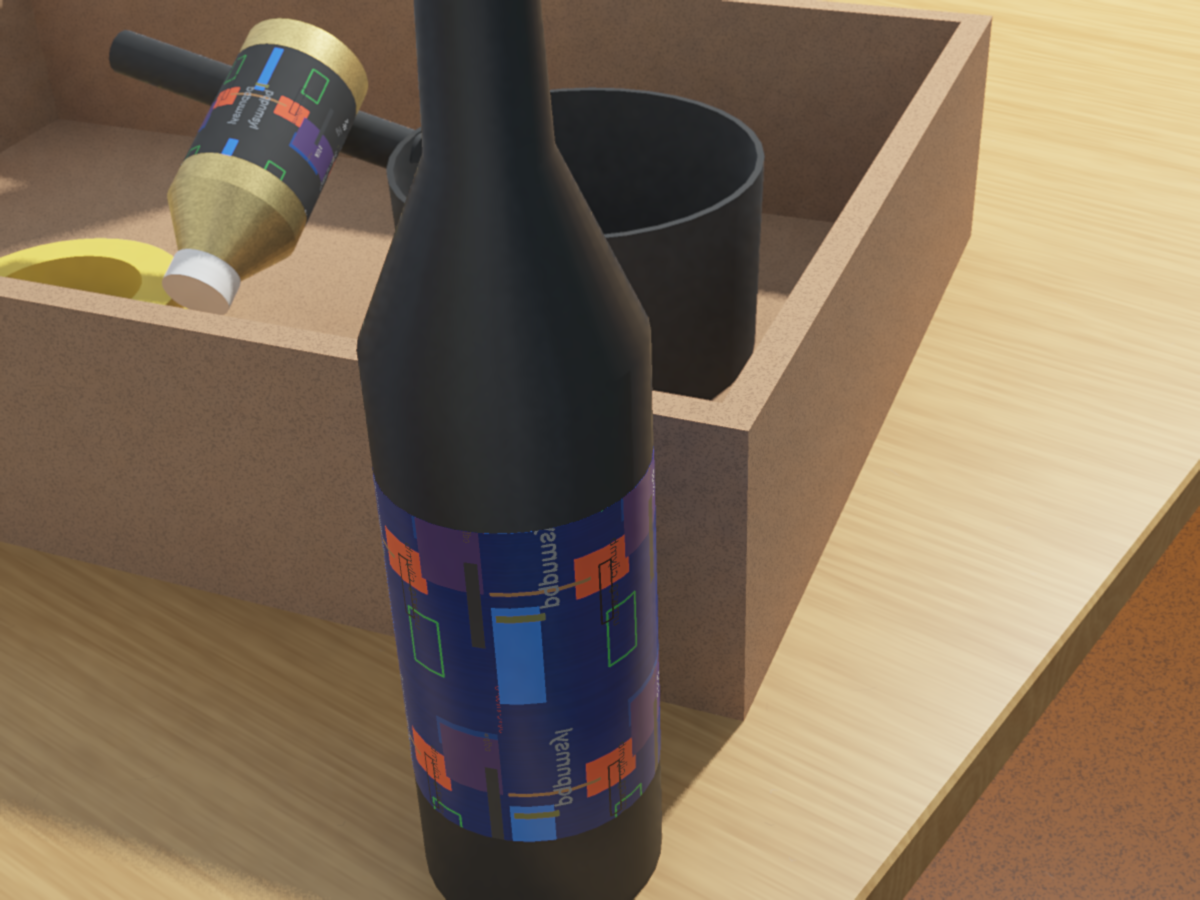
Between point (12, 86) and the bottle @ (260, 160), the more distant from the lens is point (12, 86).
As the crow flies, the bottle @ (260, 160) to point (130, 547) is 17.3 centimetres.
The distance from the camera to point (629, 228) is 83.8 centimetres.
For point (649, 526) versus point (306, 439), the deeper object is point (306, 439).
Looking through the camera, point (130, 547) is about 64.1 centimetres away.
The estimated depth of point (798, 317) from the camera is 55.8 centimetres.
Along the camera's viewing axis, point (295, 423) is 57.1 centimetres out.
